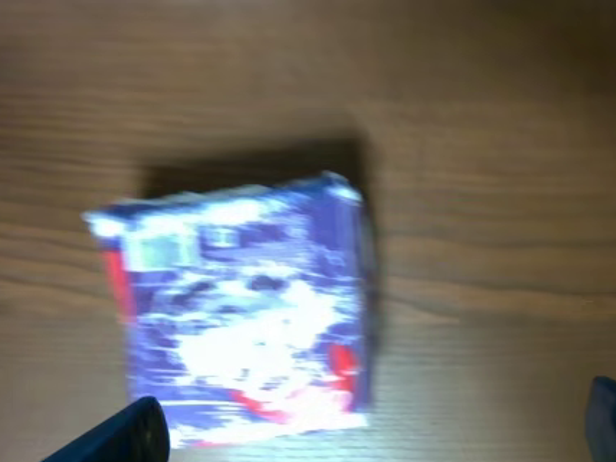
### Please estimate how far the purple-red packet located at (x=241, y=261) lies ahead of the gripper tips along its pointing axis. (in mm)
124

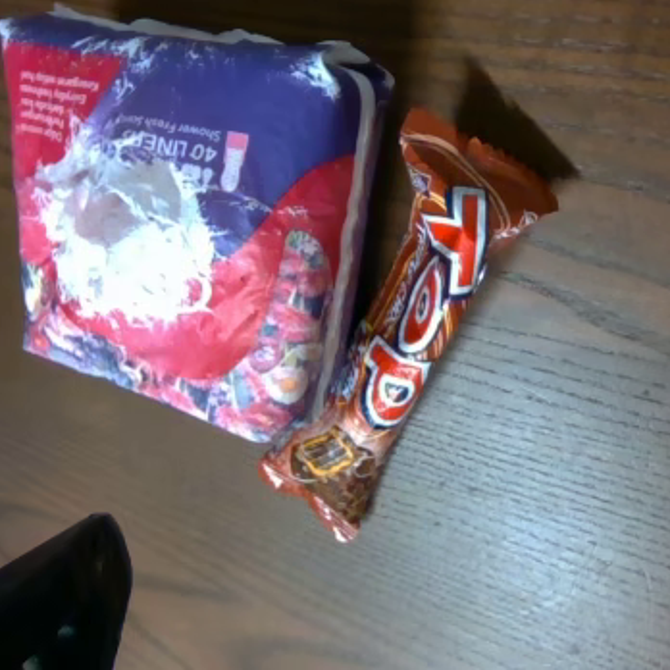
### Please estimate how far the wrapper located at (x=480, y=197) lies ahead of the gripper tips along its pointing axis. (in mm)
108

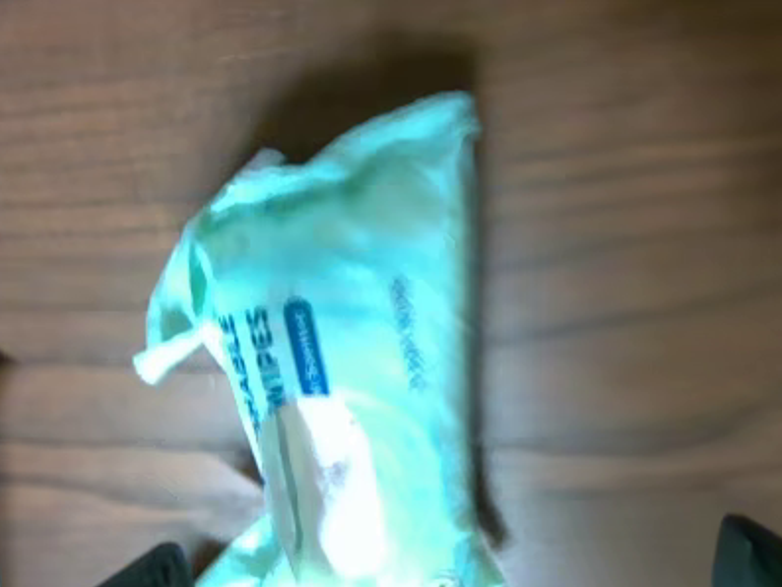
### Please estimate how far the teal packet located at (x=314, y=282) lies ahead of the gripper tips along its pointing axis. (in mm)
32

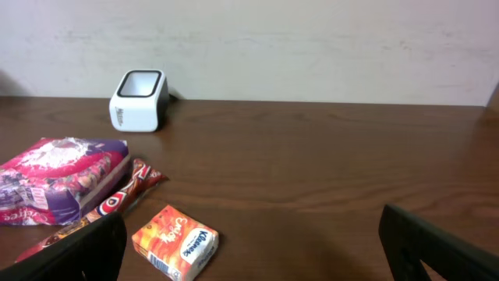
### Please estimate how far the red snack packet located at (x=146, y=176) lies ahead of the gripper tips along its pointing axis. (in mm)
206

